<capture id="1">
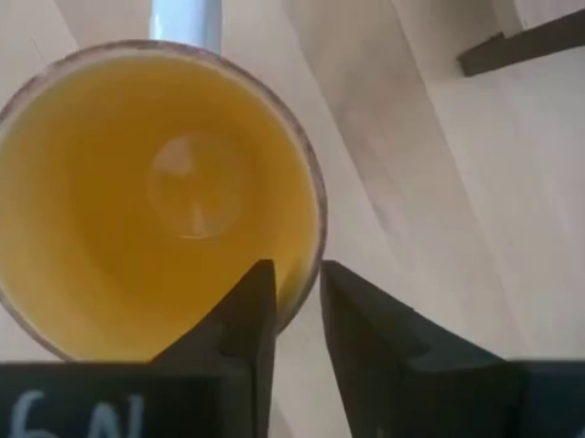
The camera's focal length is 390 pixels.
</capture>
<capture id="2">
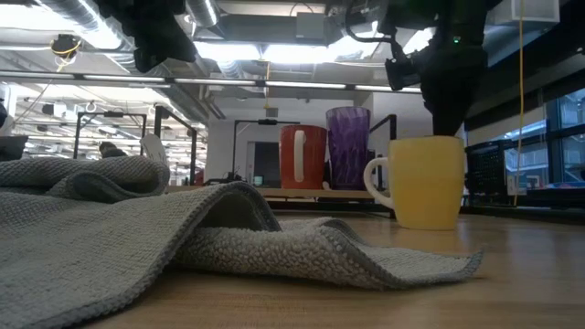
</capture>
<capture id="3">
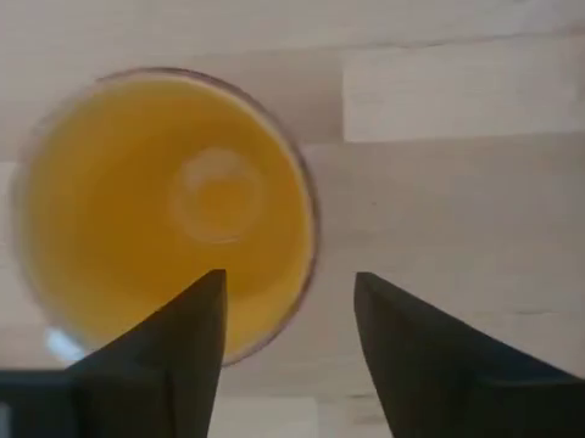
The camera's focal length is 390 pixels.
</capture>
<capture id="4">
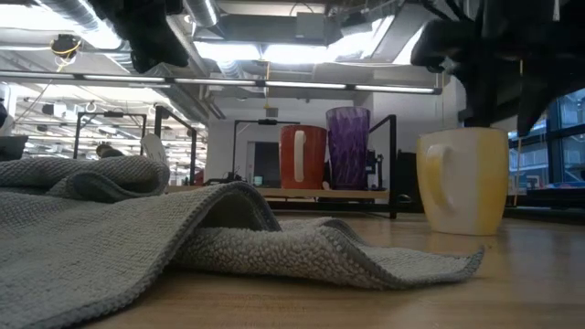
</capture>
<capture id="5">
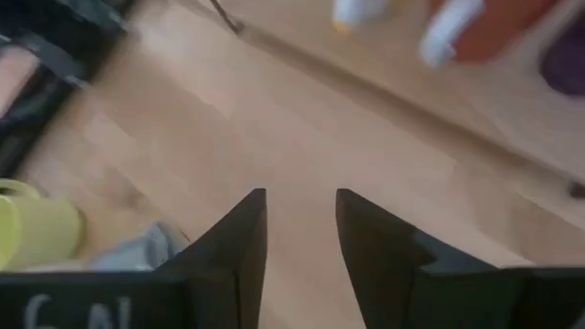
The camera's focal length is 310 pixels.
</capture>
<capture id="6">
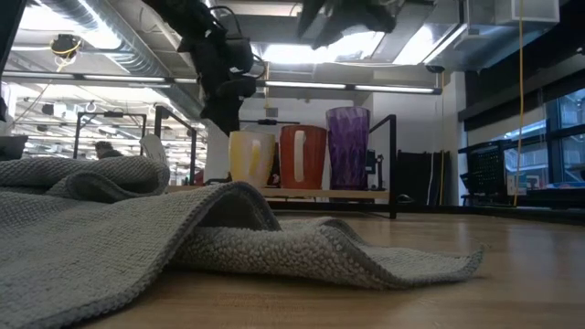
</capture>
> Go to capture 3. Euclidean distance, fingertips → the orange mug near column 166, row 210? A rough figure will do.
Roughly 10 centimeters.
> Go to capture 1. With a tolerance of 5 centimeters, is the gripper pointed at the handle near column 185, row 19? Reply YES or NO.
NO.
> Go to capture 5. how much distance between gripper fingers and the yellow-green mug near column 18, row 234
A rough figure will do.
Roughly 36 centimeters.
